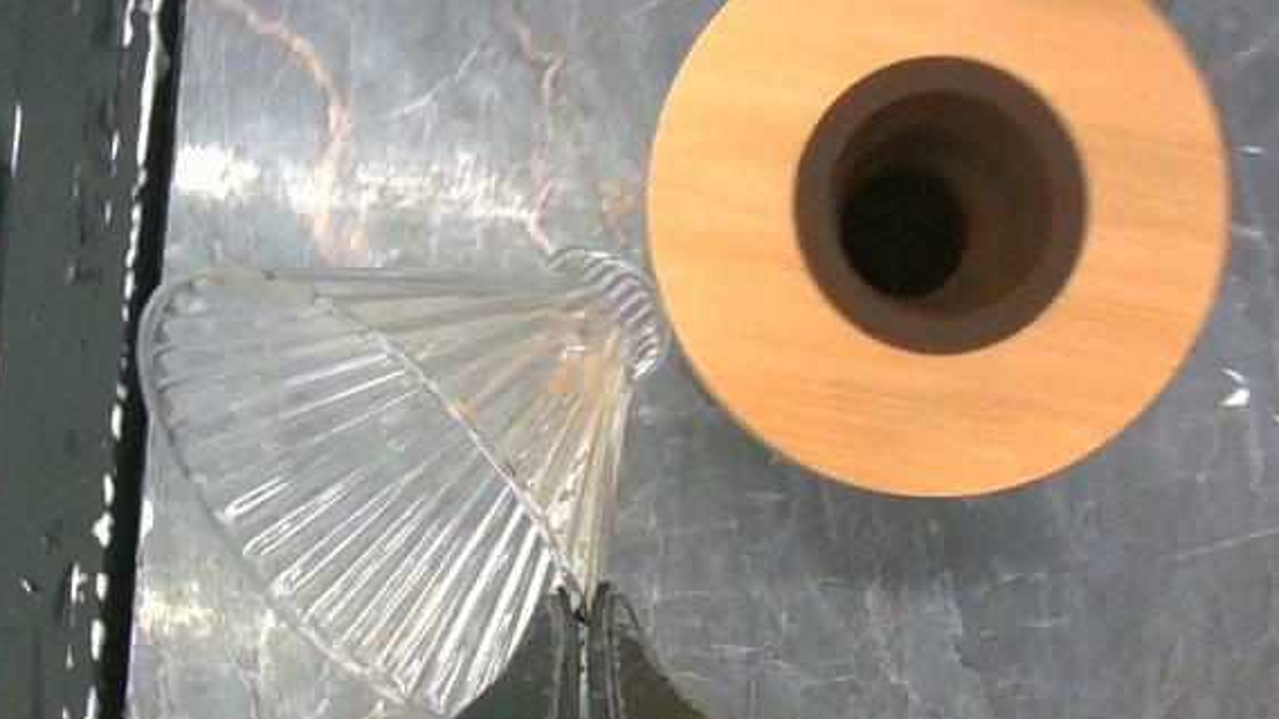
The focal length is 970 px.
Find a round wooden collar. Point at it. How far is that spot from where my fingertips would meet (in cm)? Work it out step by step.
Where the fingertips would meet: pixel (587, 613), depth ~ 15.0 cm
Round wooden collar: pixel (936, 162), depth ~ 21.6 cm
Ahead = object depth - fingertip depth = 21.6 - 15.0 = 6.6 cm
Right of the fingertips ~ 7.7 cm
Down from the fingertips ~ -9.3 cm
Straight-line distance = sqrt(ahead**2 + right**2 + down**2) = sqrt(6.6**2 + 7.7**2 + (-9.3)**2) = 13.8 cm
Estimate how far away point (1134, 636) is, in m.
0.30
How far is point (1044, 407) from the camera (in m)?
0.20
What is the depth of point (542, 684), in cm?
10.4
